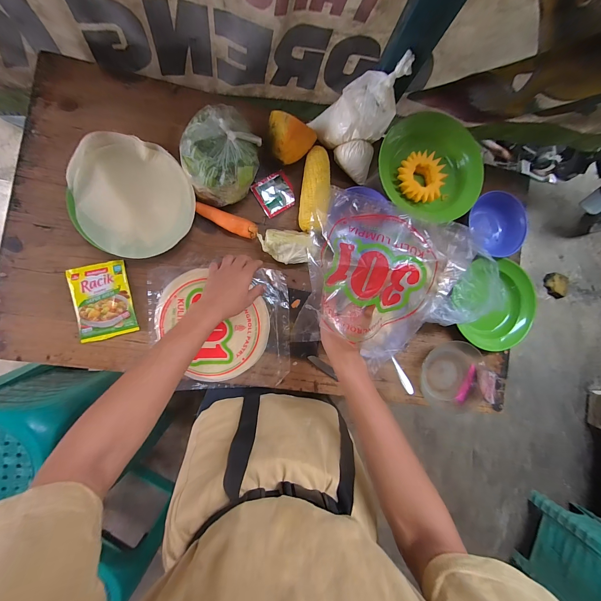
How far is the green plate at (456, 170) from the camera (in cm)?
54.2
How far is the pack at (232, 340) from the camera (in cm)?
57.1
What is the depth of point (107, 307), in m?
0.53
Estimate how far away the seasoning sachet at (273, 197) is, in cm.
59.3
